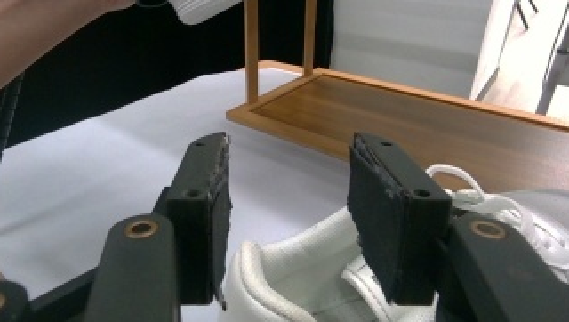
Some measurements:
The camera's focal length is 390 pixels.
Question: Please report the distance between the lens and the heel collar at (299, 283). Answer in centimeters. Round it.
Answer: That's 21 cm.

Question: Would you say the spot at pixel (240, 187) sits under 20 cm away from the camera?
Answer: no

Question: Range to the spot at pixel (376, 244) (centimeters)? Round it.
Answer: Roughly 9 cm from the viewpoint.

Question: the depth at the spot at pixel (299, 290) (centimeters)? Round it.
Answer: 21 cm, roughly.

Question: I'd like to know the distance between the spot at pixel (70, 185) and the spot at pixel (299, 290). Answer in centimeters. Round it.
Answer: ~28 cm

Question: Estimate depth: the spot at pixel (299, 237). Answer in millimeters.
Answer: It's about 200 mm away.

